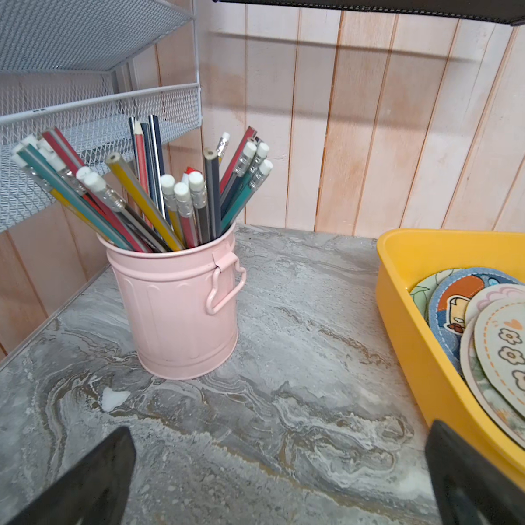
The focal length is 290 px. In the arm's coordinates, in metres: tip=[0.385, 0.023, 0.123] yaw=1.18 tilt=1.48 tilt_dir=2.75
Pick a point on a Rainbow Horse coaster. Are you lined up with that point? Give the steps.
Rainbow Horse coaster: at (453, 296)
Spot straight below the gripper: below the image
Gap right in the image ≈ 0.183 m
Gap up in the image ≈ 0.192 m
Image right, in the arm's axes = (cos(yaw), sin(yaw)) = (cos(1.18), sin(1.18)) = (0.381, 0.925)
Image up, in the arm's axes = (-sin(yaw), cos(yaw)) = (-0.925, 0.381)
Move = gap right × image right + gap up × image up = 0.183 × (0.381, 0.925) + 0.192 × (-0.925, 0.381) = (-0.108, 0.242) m
Goal = tip + move = (0.385, 0.023) + (-0.108, 0.242) = (0.277, 0.265) m
Length of the move = √((-0.108)² + 0.242²) = 0.265 m
Lined up (within 0.02 m)? 0.265 ≥ 0.02, so no
